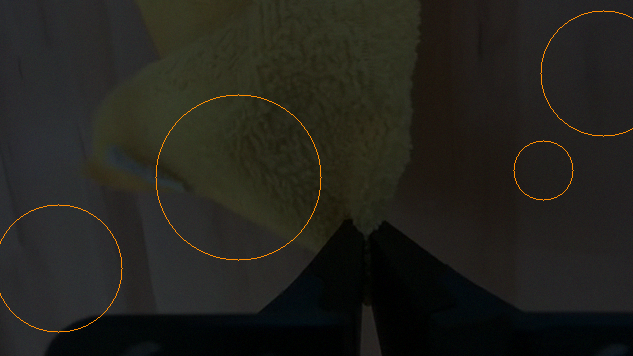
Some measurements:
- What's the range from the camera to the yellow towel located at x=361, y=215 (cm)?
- Approximately 10.2 centimetres.
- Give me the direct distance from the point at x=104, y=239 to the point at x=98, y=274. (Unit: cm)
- Approximately 2.6 centimetres.
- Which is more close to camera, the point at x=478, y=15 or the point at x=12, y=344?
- The point at x=478, y=15.
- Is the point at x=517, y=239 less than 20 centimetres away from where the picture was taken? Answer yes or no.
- Yes.
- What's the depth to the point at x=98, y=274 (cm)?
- Approximately 23.4 centimetres.
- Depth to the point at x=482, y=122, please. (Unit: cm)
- Approximately 11.7 centimetres.
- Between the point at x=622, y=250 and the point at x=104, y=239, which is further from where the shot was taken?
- The point at x=104, y=239.
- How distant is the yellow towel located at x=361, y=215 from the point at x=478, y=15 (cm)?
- Approximately 6.8 centimetres.
